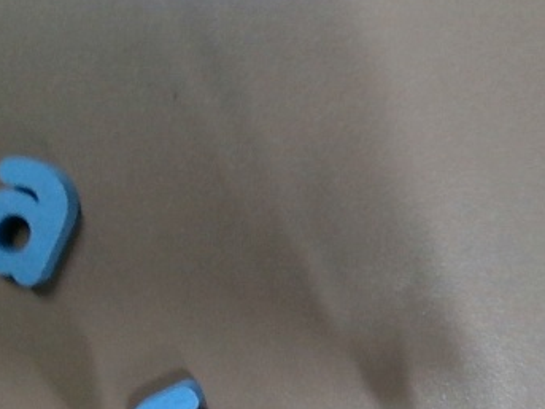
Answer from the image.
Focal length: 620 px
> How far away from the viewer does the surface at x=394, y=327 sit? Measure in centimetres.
17.8 centimetres
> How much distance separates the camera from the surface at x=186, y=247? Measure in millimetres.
182 millimetres
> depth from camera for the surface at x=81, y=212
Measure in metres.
0.184 metres
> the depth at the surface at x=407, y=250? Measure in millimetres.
177 millimetres
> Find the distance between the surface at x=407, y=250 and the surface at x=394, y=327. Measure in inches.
0.9 inches
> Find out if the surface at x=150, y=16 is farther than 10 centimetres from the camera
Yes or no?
Yes
